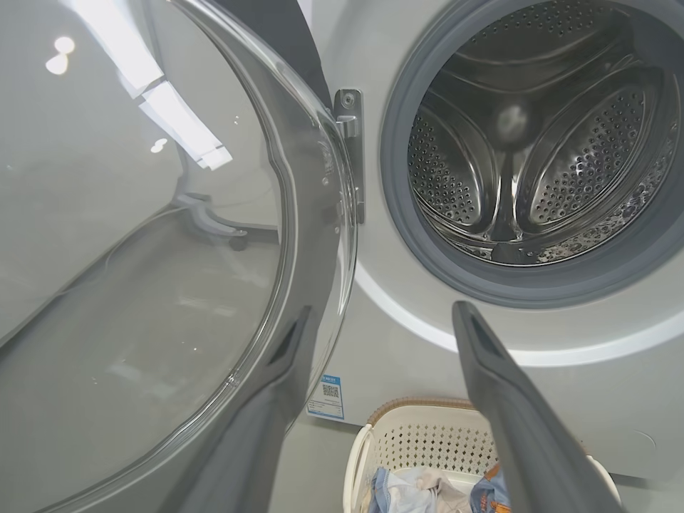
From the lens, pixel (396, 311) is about four hundred fifty-six millimetres away.
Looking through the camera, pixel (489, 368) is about eighty-two millimetres away.
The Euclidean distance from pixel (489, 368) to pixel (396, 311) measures three hundred seventy-eight millimetres.
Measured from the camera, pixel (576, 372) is four hundred millimetres away.
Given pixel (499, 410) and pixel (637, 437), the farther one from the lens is pixel (637, 437).
